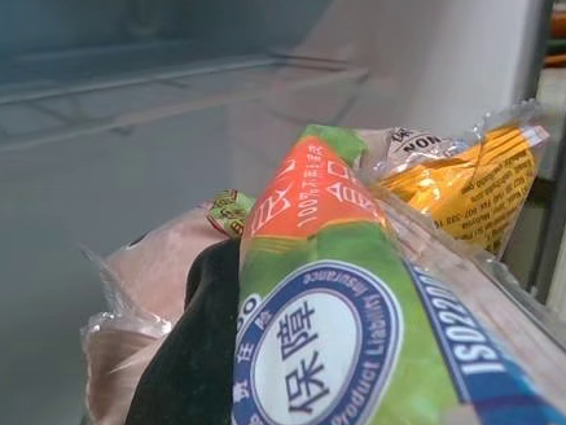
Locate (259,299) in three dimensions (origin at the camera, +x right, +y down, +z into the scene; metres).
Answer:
(-0.003, 0.011, 0.069)

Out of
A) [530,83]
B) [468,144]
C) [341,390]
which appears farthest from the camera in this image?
[530,83]

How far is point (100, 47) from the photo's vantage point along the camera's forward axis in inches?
18.26

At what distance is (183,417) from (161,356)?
0.033ft

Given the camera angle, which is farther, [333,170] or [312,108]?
[312,108]

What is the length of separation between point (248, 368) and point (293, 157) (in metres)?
0.05

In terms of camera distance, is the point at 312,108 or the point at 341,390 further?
the point at 312,108

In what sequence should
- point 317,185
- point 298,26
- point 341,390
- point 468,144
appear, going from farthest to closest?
point 298,26, point 468,144, point 317,185, point 341,390

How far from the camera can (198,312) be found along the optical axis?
72 mm

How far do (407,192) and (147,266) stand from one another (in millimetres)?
54

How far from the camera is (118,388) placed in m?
0.08

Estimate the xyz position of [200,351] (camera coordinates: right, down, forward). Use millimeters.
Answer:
(-10, 17, 66)

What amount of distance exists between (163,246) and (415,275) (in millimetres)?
62

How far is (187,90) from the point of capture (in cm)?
34.8

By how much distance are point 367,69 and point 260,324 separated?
0.35 metres

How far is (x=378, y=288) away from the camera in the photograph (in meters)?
0.06

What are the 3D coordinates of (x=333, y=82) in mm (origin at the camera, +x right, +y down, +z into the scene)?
(39, -100, 407)

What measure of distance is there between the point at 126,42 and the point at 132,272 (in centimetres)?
45.3

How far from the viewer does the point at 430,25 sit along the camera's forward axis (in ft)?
1.13

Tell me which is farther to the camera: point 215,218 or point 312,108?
point 312,108

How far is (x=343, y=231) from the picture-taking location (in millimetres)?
71

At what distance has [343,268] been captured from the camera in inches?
2.55

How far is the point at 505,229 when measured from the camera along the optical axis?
0.357 ft
